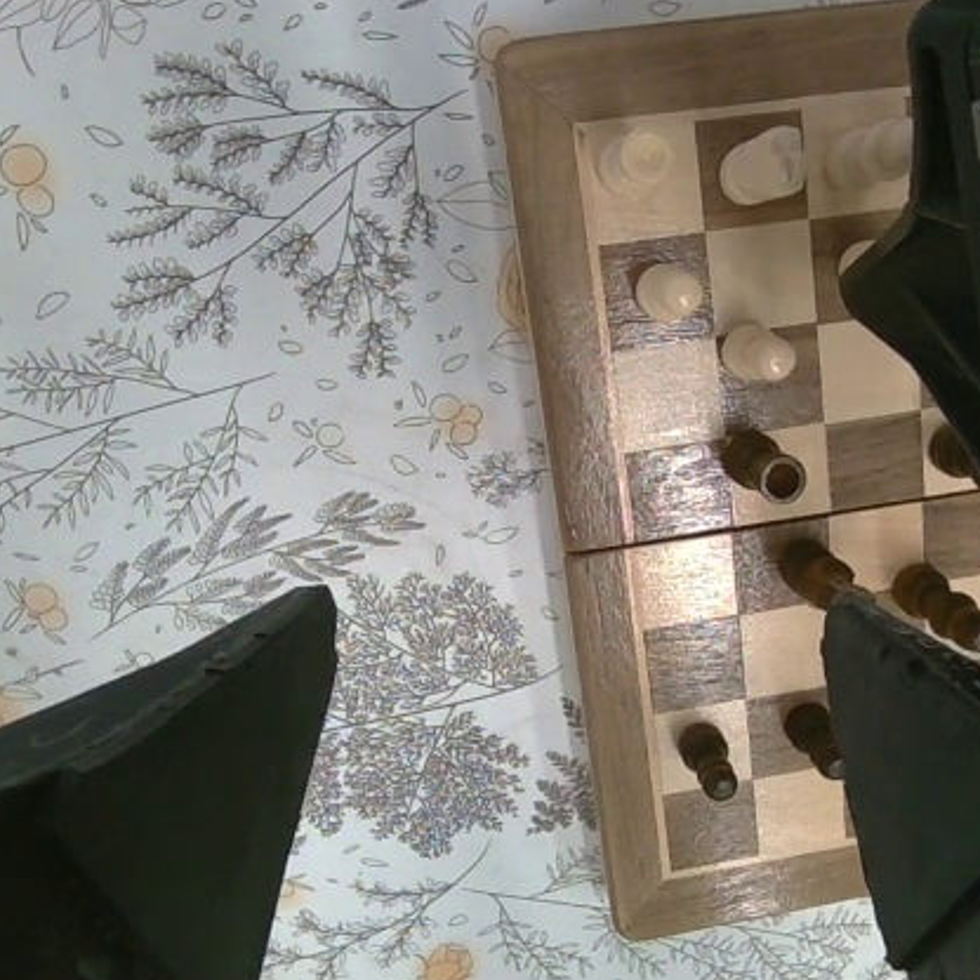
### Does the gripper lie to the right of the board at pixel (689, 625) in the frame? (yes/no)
No

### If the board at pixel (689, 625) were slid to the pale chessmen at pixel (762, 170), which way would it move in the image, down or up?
Up

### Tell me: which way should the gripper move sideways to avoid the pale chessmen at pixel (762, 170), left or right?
Left

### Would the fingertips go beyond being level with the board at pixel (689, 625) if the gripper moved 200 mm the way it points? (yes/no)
Yes

